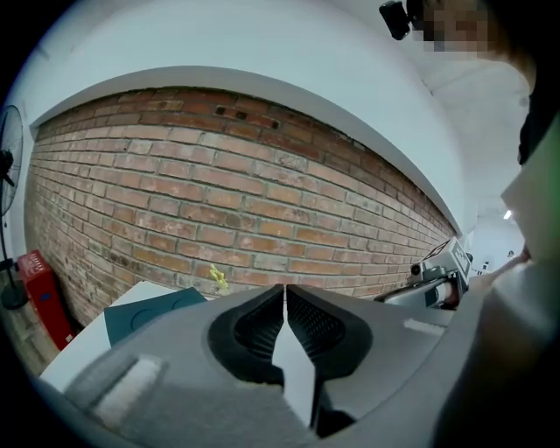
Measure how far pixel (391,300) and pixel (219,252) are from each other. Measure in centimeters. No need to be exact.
~42 cm.
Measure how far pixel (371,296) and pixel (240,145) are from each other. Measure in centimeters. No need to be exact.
~93 cm.
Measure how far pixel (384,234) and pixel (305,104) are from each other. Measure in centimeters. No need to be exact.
~66 cm.
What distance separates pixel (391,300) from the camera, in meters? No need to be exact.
~0.11 m.
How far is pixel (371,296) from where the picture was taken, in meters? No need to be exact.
~0.59 m.
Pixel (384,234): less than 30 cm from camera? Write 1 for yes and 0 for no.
0
